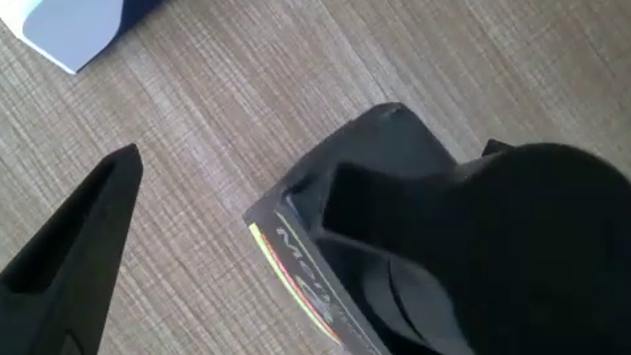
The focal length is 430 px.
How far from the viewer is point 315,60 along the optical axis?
18.8 centimetres

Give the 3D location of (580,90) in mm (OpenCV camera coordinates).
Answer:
(114, -38, 198)

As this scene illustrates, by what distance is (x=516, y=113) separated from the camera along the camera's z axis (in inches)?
7.72

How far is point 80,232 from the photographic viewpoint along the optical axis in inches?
3.33

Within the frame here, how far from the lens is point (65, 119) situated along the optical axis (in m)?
0.179

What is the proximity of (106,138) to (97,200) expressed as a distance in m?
0.101

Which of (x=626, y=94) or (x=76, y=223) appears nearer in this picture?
(x=76, y=223)

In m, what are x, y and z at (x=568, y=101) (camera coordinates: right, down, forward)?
(0.109, -0.033, 0.198)

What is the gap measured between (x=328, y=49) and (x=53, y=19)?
0.348 feet

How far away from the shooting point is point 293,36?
187 millimetres

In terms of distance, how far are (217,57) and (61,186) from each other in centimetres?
8.8

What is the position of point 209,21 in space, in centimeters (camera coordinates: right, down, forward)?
(-4.6, -6.7, 18.4)

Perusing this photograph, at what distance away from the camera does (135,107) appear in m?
0.182

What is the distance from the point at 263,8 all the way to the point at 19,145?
122 millimetres

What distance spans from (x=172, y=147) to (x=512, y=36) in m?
0.154

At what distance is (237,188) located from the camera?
186 mm

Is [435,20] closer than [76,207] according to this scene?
No

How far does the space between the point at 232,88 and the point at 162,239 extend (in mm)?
73

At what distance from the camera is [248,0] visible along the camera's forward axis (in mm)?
185

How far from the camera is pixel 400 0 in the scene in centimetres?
19.1
